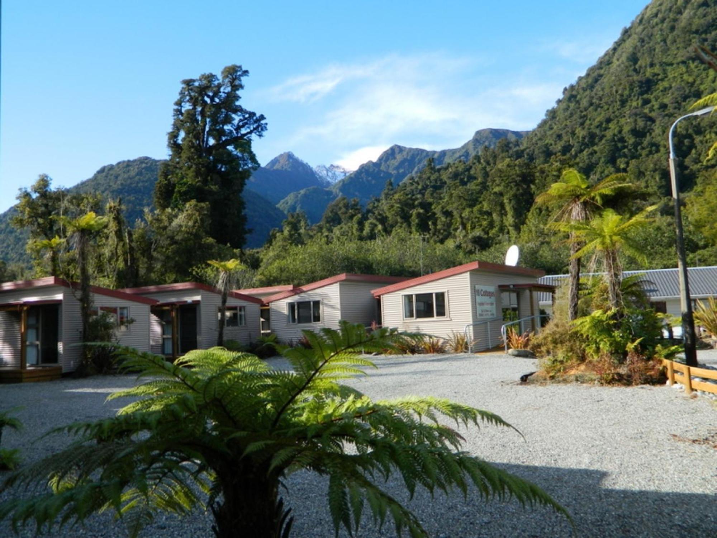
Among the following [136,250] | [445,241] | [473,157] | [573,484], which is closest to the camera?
[573,484]

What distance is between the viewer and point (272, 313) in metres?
23.4

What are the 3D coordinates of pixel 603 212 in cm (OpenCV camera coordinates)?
(525, -122, 1243)

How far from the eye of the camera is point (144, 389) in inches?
105

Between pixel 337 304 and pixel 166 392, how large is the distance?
737 inches

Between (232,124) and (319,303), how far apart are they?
103ft

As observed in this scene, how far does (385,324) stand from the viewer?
1984 centimetres

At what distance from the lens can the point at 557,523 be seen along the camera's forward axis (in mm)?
3785

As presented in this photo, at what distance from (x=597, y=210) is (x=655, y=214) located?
32338 mm

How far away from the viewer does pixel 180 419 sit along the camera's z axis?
7.93 feet

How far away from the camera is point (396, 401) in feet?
9.56

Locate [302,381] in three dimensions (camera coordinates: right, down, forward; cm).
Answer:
(-25, 50, 259)

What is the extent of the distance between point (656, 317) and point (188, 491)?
10.4 m

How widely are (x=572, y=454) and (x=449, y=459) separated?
3793 millimetres

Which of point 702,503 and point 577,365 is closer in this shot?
point 702,503

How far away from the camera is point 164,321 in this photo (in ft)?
68.2

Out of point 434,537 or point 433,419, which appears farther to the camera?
point 434,537

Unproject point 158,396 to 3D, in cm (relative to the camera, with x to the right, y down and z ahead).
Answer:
(-91, 59, 266)

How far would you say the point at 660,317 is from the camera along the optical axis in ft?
36.1

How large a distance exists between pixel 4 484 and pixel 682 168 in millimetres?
53834

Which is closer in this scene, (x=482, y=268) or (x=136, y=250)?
(x=482, y=268)

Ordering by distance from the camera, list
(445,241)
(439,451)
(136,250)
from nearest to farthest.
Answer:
(439,451), (136,250), (445,241)

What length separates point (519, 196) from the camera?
51.0 metres
